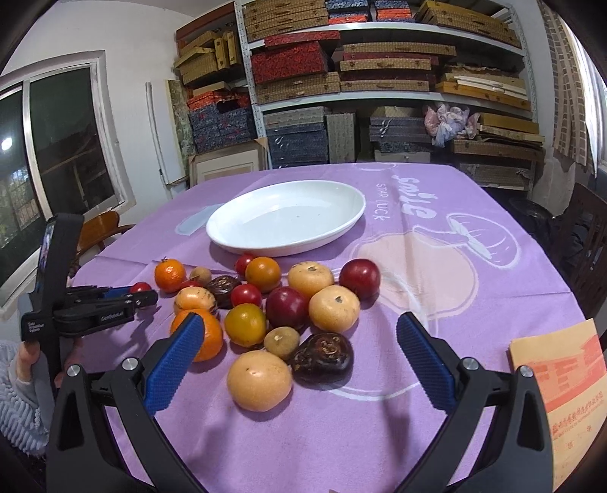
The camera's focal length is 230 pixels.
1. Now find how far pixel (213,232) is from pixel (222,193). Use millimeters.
It comes to 345 millimeters.
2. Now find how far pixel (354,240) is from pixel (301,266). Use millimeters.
It comes to 115 millimeters.
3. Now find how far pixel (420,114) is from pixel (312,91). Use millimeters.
It comes to 688 millimeters.
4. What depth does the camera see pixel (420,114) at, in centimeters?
It's 113.9 centimeters away.
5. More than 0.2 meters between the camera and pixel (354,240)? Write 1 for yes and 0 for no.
1
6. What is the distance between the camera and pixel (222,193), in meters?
Around 0.638 meters.
